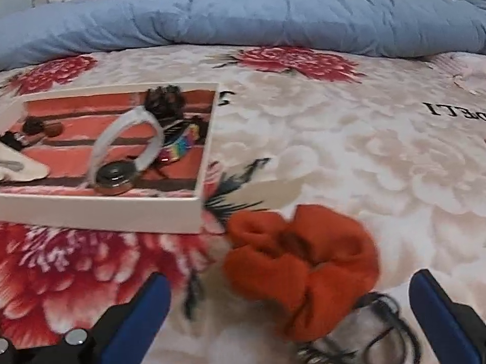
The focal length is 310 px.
Prompt: How wide should I open the fingers to get around the orange scrunchie near x=303, y=256?
Response: 2.5 in.

Prompt: The rolled blue quilt near x=237, y=19 to the shallow white tray near x=60, y=213, how far?
Response: 24.7 in.

